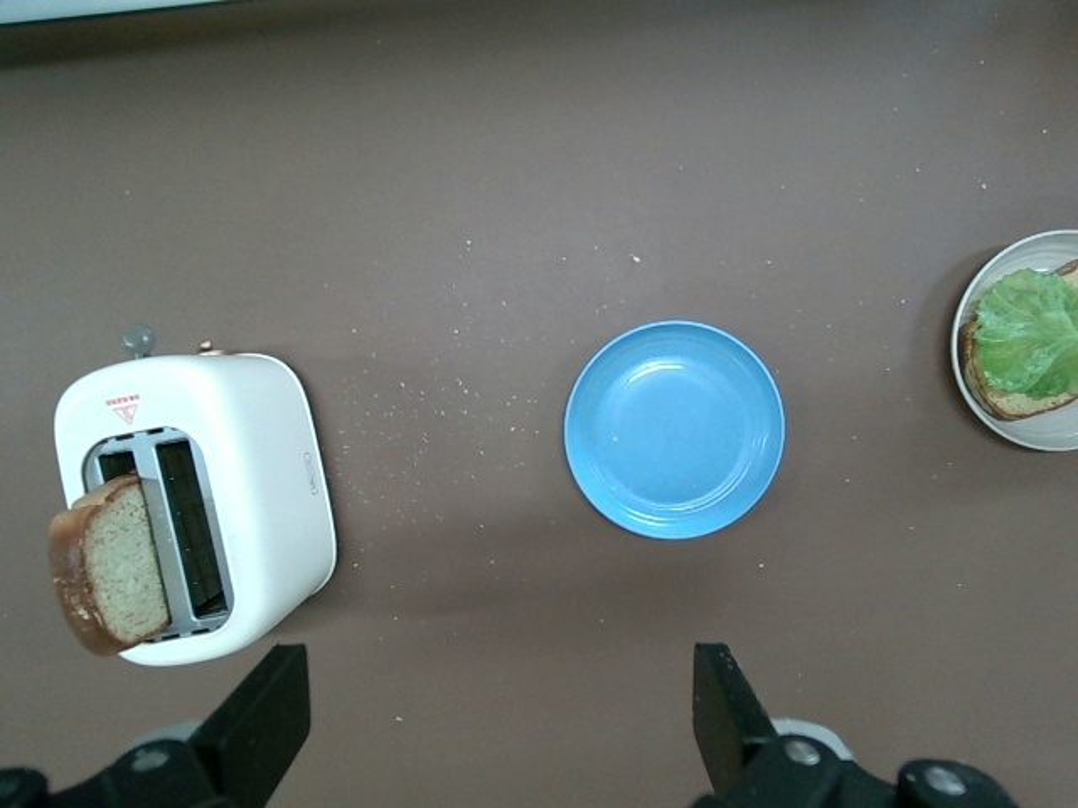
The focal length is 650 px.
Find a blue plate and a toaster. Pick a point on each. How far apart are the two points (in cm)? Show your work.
Blue plate: at (676, 421), depth ≈ 60.2 cm
Toaster: at (211, 425), depth ≈ 45.2 cm
Gap in the image plane ≈ 35.3 cm
Depth gap = 60.2 - 45.2 = 15.0 cm
Total distance = √(gap in the image plane² + depth gap²) = √(35.3² + 15.0²) = 38.4 cm
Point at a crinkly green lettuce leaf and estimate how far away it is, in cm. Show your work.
Pixel: (1028, 318)
Edges: (1026, 270), (1026, 394)
Apparent size = 394 - 270 = 124 px
True size ≈ 11.2 cm
Distance from the camera = focal length × true size / apparent size = 650 × 11.2 / 124 = 58.7 cm
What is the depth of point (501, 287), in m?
0.60
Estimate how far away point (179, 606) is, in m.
0.46
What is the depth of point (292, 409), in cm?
56.3
